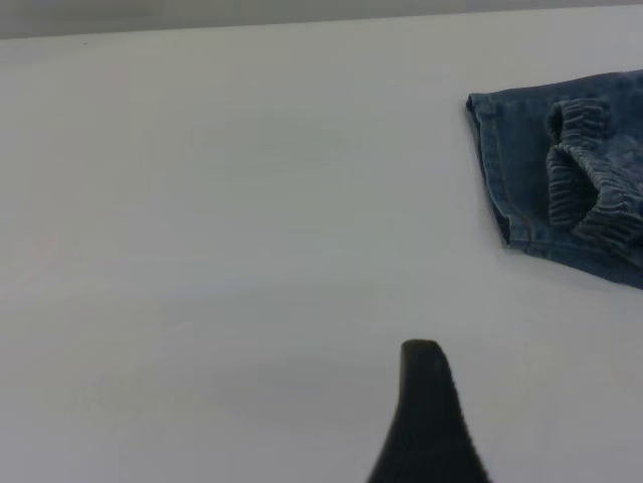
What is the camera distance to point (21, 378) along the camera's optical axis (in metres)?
0.451

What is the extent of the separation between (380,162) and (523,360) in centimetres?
22.4

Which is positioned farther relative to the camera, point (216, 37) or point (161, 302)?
point (216, 37)

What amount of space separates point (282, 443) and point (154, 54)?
0.458m

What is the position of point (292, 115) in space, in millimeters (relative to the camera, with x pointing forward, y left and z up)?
(620, 36, 134)

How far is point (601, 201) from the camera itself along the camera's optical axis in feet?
1.466

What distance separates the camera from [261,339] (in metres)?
0.471

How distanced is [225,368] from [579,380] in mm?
259

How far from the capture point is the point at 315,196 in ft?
1.822

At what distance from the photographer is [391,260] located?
20.23 inches

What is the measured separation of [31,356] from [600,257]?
446mm

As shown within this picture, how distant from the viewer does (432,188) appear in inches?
22.03

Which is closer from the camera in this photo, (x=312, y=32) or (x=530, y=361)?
(x=530, y=361)

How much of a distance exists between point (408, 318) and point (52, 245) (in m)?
0.303

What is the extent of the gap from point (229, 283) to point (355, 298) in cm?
10.3

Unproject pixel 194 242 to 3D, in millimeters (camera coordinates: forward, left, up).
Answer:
(525, 114, 6)

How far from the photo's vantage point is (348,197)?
55.4cm

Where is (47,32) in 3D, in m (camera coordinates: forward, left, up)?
(0.746, 0.336, 0.259)

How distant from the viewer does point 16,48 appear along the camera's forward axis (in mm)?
682

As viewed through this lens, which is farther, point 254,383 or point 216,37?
point 216,37

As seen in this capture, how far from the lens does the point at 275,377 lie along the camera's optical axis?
0.452 metres
